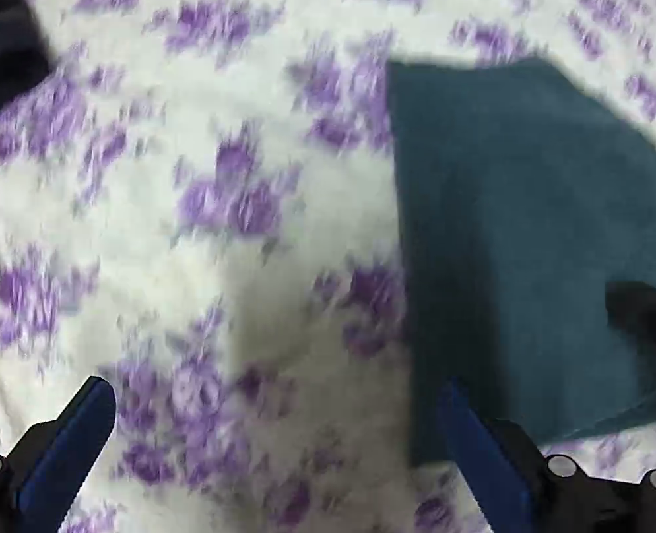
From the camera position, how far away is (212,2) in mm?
174

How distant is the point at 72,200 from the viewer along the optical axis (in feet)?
0.463

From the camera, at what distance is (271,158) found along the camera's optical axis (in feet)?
0.516

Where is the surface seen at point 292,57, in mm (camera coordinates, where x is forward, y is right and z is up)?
(171, -14, 98)

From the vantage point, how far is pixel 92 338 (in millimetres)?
132

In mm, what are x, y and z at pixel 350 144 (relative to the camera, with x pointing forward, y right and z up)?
(163, 10, 51)

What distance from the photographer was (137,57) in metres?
0.160

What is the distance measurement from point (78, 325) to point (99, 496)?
2.72 inches

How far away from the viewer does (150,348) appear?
13.5cm

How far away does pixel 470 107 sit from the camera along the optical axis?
0.521 ft

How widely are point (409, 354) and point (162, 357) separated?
0.091 meters

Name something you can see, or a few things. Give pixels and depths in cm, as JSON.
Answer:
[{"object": "teal pants", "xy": [529, 247], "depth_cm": 14.4}, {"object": "bedspread", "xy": [160, 206], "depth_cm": 14.7}]

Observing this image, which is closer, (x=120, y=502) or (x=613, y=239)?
(x=120, y=502)

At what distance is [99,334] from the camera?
132mm

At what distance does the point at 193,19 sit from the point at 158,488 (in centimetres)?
21.5

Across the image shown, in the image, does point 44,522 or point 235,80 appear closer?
point 44,522

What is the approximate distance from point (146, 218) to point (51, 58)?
0.116 meters

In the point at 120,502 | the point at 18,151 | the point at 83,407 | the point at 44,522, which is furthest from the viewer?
the point at 18,151
